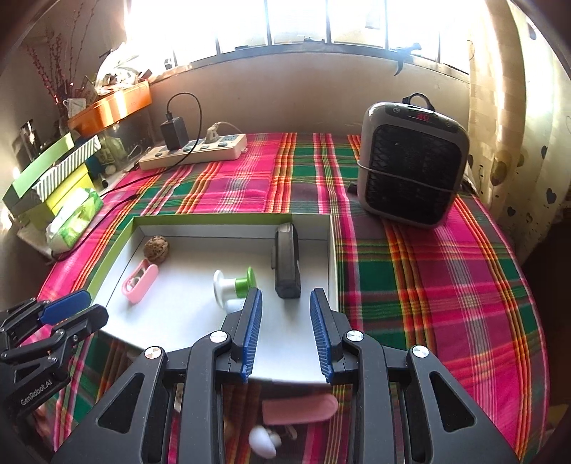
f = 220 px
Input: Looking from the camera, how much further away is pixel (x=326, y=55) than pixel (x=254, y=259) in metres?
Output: 0.149 meters.
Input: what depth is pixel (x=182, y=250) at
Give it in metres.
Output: 0.232 meters.
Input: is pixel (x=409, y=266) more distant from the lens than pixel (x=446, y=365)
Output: Yes.
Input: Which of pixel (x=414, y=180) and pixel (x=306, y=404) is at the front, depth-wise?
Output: Pixel (x=306, y=404).
